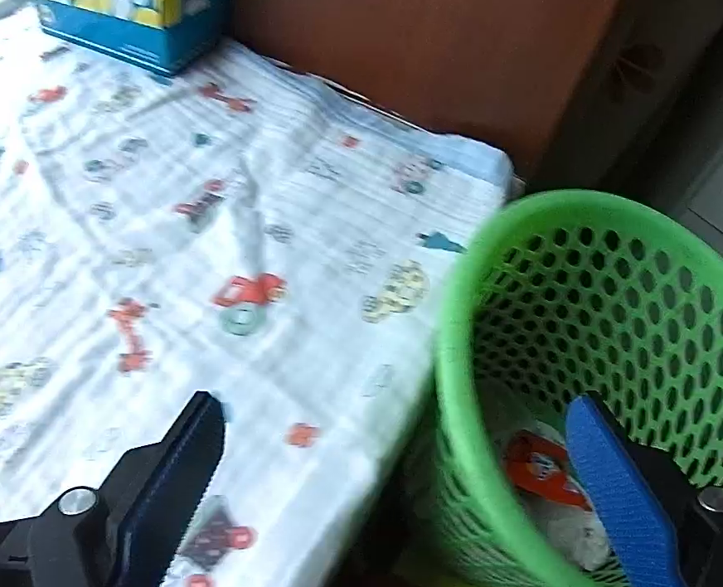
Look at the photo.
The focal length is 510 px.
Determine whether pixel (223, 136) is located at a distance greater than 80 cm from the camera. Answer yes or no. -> No
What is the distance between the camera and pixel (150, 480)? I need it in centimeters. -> About 7.9 cm
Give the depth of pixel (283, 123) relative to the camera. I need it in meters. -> About 0.373 m
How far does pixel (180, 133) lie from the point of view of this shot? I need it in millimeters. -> About 359 mm
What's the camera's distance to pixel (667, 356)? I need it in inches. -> About 14.1 in
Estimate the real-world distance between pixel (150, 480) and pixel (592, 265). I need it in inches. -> About 13.5 in
